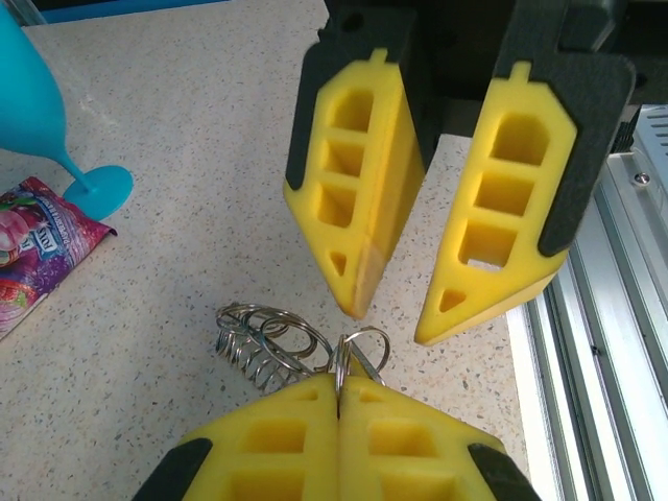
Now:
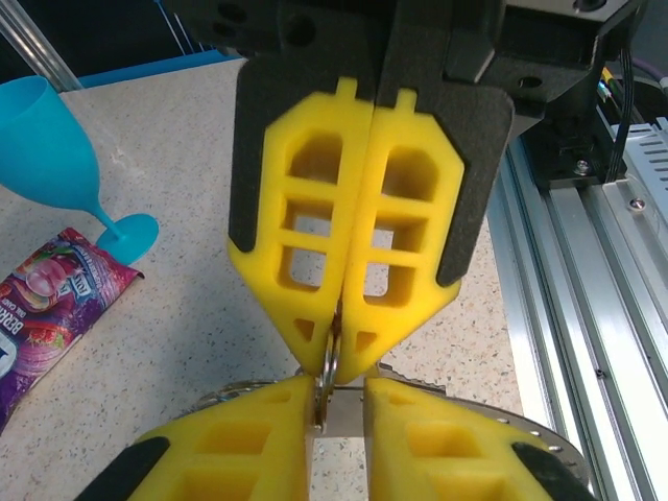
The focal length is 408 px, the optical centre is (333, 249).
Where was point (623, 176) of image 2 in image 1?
[628, 150]
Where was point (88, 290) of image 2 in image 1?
[54, 246]
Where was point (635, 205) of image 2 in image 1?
[639, 179]
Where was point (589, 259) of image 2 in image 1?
[589, 233]
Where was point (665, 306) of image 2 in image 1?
[664, 284]
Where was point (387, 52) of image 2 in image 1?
moved
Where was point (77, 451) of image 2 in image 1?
[43, 417]
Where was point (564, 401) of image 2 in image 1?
[556, 376]
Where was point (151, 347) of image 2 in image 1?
[125, 309]
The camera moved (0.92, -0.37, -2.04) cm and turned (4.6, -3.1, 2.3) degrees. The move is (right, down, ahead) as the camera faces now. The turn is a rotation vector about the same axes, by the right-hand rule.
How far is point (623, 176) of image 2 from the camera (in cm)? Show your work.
In image 1: (628, 150)
Lens distortion: small
Corrected for the turn = (628, 150) rotated by (-4.6, 3.1, -2.3) degrees = (654, 168)
Disparity in x = 654 - 623 = 31 px
Pixels from centre = 654 - 333 = 321 px
Depth = (focal length * move right - pixels from centre * move ahead) / disparity = (408 * 0.92 - 321 * (-2.04)) / 31 = (375.36 - (-654.84)) / 31 = 1030.2 / 31 = 33.2 cm
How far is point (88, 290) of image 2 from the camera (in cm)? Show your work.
In image 1: (54, 246)
Lens distortion: small
Corrected for the turn = (54, 246) rotated by (-4.6, 3.1, -2.3) degrees = (85, 289)
Disparity in x = 85 - 88 = -3 px, too small to triangulate
Estimated depth ~ 36.5 cm
